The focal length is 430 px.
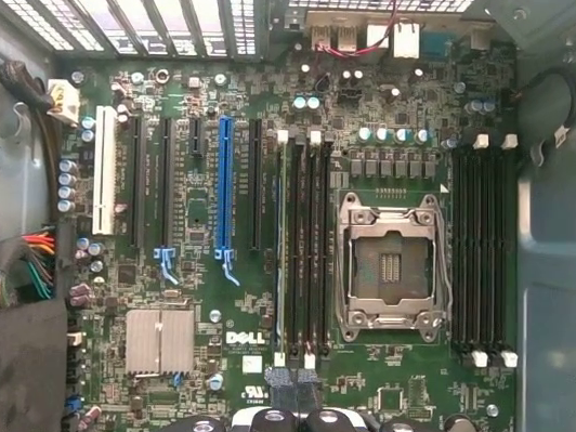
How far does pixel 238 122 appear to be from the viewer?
0.305m

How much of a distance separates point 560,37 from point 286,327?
0.244 metres

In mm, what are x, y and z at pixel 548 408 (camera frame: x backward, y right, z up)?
(-278, 169, -125)

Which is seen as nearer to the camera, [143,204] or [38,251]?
[38,251]

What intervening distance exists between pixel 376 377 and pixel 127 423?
17.8 cm

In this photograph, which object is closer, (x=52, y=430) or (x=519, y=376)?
(x=52, y=430)

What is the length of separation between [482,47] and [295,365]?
0.821 ft

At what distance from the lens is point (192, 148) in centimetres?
29.5

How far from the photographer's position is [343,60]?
31.1 cm

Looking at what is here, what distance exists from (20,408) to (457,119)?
0.330 metres

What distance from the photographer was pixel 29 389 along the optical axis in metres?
0.222

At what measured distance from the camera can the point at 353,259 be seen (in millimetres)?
302

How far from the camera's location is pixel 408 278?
0.304m

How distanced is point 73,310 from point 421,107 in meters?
0.287

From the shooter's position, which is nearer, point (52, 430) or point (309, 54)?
point (52, 430)

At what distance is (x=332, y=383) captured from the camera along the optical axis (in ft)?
0.981

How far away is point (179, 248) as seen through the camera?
29.7 cm

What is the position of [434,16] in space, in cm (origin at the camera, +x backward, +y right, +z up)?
(-28.3, 9.6, 13.0)

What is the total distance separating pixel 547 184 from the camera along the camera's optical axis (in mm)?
290

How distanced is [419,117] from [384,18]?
7.3 cm

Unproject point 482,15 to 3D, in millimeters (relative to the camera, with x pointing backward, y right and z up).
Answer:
(-282, 126, 130)
